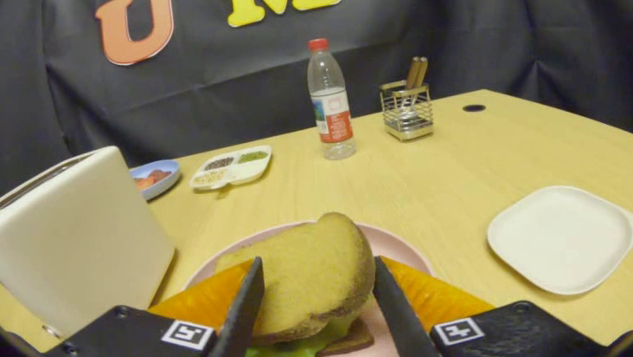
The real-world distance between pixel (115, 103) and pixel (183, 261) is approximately 75 centimeters.
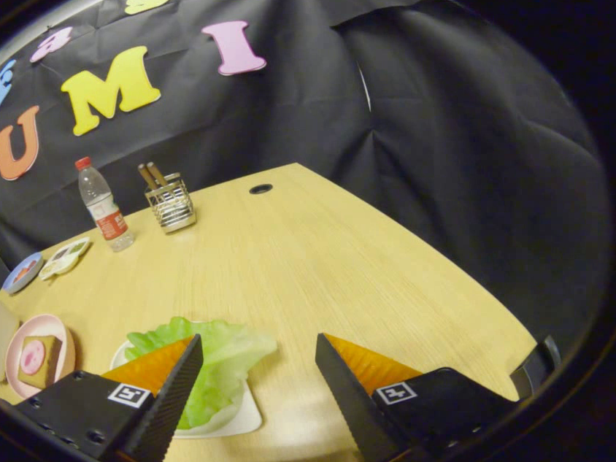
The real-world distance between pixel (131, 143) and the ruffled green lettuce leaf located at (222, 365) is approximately 81 centimeters.
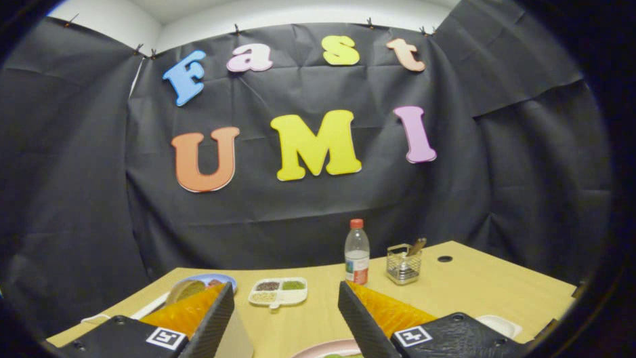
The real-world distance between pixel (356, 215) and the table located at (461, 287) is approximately 56 centimeters.
